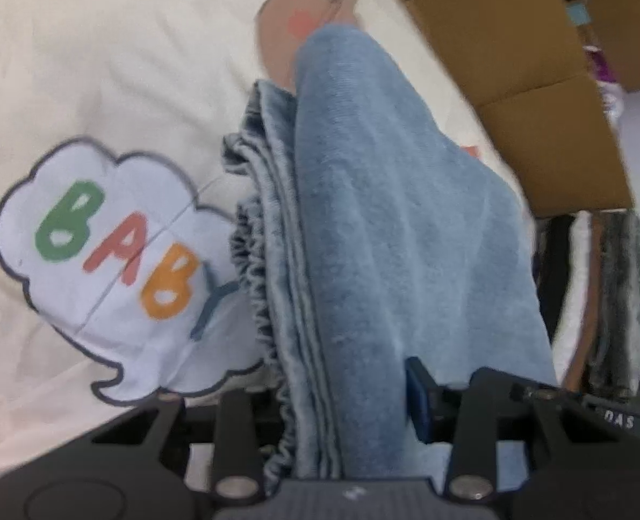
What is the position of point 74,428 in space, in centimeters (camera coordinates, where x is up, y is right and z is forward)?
(-8.5, -13.0, 16.9)

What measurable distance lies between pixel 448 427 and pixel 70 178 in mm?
211

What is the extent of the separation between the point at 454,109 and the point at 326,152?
43.6 cm

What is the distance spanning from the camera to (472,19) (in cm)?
48.3

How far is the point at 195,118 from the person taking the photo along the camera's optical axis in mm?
243

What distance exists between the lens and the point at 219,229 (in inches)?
9.56

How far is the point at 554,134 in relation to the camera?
493mm

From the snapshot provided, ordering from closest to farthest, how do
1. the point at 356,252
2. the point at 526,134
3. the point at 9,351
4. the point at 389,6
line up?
1. the point at 356,252
2. the point at 9,351
3. the point at 389,6
4. the point at 526,134

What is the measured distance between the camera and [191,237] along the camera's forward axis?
229mm

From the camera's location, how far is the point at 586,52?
42.1 cm

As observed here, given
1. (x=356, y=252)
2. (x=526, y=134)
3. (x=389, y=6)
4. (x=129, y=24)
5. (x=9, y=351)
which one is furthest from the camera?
(x=526, y=134)

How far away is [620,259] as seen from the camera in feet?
1.50

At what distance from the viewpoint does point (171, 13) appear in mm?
239

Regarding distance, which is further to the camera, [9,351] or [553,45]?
[553,45]

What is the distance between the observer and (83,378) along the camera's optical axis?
177 millimetres

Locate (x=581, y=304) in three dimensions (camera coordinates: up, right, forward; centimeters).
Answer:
(-5.5, 33.9, 44.7)

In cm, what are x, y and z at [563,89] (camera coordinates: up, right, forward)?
(24.3, 33.0, 45.2)

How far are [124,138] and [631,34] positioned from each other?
939 mm

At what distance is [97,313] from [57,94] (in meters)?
0.13

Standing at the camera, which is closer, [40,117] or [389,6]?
[40,117]

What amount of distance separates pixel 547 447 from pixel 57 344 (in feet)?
0.68

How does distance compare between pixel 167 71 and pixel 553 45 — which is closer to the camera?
pixel 167 71

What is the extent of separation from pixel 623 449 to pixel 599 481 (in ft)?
0.04
